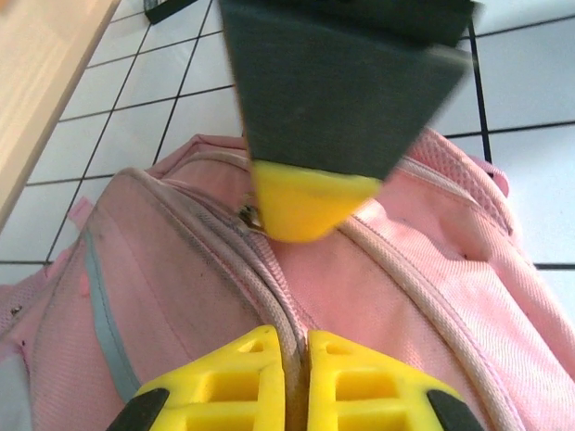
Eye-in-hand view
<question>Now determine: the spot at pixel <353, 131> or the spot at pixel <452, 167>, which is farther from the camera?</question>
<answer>Looks like the spot at pixel <452, 167>.</answer>
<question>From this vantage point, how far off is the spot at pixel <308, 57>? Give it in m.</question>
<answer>0.07 meters from the camera.</answer>
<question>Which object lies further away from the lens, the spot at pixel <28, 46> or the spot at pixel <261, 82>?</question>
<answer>The spot at pixel <28, 46> is deeper.</answer>
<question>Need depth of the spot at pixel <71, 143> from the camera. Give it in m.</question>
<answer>That's 0.45 meters.</answer>
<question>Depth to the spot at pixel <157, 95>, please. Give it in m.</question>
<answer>Maybe 0.43 meters.</answer>
